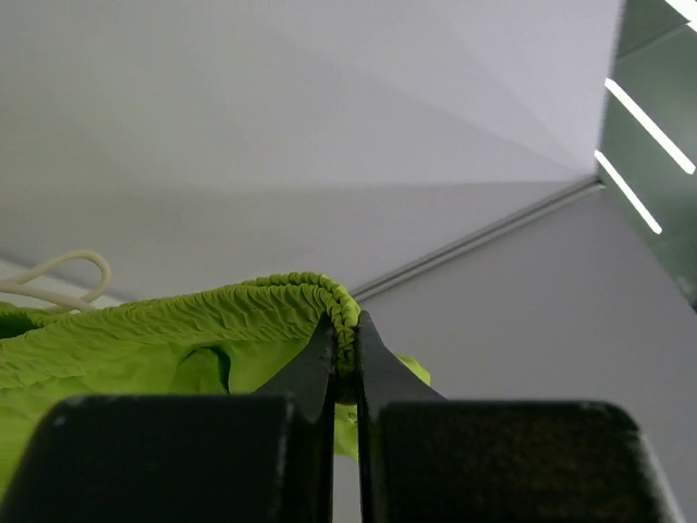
| the surface at x=538, y=233 distance from the surface at x=251, y=177 | 61 centimetres |
| viewer distance to the surface at x=538, y=233 | 88 centimetres |
| the surface at x=231, y=177 to the surface at x=300, y=82 straight line | 17 centimetres |
| measured depth of the surface at x=251, y=177 | 59 centimetres |
